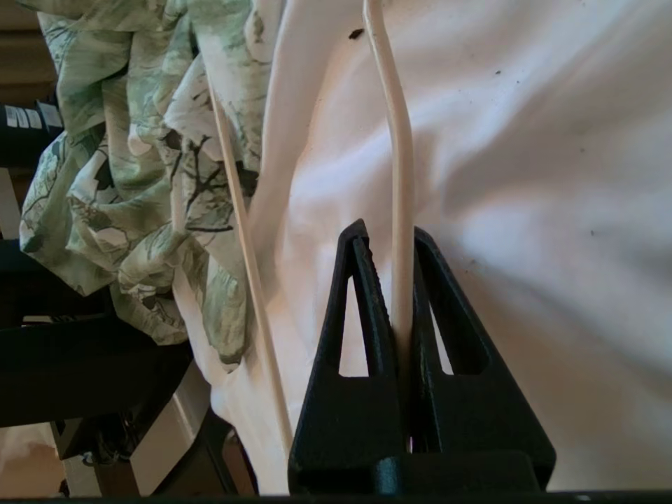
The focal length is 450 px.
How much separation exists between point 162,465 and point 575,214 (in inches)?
19.35

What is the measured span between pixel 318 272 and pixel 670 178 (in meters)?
0.121

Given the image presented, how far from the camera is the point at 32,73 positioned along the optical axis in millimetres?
1383

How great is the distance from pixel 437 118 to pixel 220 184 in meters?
0.113

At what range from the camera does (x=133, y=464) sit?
50.5 centimetres

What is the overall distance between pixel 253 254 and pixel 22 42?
1561 millimetres

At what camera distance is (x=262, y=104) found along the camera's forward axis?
164 millimetres

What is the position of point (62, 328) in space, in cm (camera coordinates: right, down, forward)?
(-25.0, 7.0, 41.6)

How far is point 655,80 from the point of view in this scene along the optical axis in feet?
0.214

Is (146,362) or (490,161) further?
(146,362)

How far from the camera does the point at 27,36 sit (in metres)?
1.336

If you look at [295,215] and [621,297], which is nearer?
[621,297]

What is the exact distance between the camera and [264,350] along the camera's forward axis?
0.229 m

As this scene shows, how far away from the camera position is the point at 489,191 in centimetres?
9.7

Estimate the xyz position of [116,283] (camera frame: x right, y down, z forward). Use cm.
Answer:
(-21.5, 3.0, 44.4)

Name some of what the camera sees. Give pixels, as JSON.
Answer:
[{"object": "hanger", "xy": [402, 176]}]

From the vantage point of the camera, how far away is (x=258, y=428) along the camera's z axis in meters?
0.278
